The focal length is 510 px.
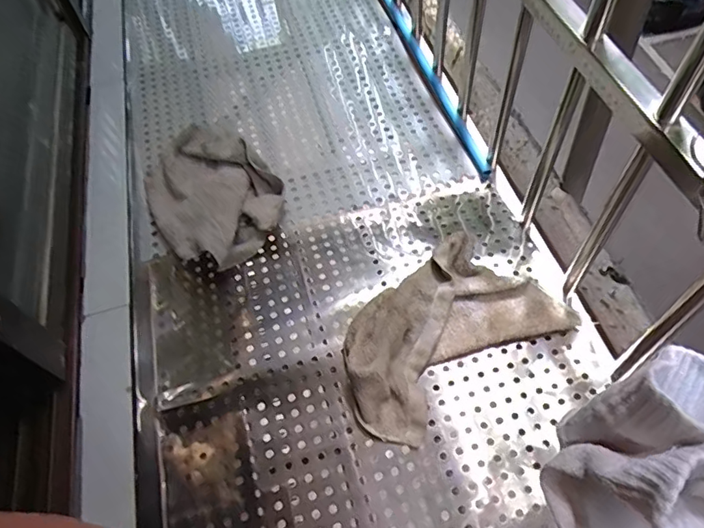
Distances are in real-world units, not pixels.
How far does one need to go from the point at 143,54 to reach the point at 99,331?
688 millimetres

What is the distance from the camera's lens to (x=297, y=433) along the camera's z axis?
57.2 cm

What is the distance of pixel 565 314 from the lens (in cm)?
60.2

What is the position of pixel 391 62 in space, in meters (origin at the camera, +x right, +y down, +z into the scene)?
(0.072, -0.368, 0.935)

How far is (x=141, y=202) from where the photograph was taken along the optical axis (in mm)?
812

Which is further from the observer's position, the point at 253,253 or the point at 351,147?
the point at 351,147

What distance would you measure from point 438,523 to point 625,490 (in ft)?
1.045

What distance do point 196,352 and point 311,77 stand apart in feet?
1.816

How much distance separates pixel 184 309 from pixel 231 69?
51.6 cm

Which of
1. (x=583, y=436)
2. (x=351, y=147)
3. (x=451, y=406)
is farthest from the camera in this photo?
(x=351, y=147)

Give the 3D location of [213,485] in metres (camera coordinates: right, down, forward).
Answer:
(-0.149, 0.238, 0.551)

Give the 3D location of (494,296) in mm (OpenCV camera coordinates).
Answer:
(174, 39, 625)

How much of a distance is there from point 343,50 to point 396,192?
0.360 m

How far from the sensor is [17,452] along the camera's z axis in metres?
0.606

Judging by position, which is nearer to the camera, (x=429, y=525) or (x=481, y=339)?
(x=429, y=525)

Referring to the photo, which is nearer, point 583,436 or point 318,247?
point 583,436

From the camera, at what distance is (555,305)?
2.000 ft

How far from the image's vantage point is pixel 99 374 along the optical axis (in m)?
0.624

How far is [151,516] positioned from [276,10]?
925 millimetres

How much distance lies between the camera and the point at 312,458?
55.9cm

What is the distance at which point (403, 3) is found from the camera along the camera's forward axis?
0.996 metres

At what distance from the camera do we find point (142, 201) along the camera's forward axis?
811mm

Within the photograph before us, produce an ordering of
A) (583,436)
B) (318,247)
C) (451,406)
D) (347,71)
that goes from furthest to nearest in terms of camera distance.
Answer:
(347,71) → (318,247) → (451,406) → (583,436)
